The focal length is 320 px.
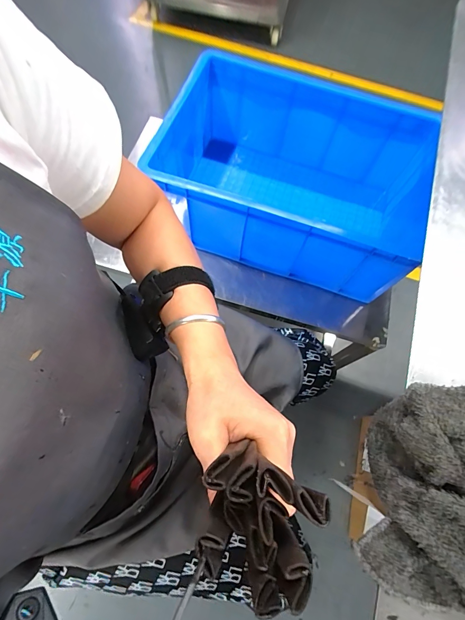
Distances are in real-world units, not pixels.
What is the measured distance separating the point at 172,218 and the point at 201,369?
171 mm

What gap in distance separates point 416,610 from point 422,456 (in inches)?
3.57

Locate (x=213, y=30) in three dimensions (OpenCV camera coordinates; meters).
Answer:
(-0.122, -1.764, 2.005)

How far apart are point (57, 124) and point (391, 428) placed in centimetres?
30.5

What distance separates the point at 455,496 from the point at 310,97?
2.651 feet

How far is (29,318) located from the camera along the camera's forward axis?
0.156 m

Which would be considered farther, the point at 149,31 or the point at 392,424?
the point at 149,31

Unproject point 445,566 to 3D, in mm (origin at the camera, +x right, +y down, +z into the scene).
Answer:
(124, 149, 185)

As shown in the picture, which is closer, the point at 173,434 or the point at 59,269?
the point at 59,269

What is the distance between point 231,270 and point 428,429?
1.866 ft

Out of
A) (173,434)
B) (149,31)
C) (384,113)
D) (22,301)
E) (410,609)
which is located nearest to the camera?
(22,301)

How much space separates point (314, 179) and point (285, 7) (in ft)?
6.546

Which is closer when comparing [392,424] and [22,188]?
[22,188]

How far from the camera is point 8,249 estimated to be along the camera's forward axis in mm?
150

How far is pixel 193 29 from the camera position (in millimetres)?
2130

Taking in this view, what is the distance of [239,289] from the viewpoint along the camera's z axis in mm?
724

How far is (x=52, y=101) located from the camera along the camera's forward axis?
19.6 cm

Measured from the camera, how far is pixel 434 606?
19.6 centimetres

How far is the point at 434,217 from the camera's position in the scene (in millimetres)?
317

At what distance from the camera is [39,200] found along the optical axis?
0.568ft

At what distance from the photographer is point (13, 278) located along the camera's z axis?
0.490ft

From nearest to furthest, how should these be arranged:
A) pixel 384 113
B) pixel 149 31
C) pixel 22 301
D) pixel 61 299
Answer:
pixel 22 301, pixel 61 299, pixel 384 113, pixel 149 31

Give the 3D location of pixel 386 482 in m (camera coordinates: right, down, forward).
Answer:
(0.105, 0.118, 0.217)
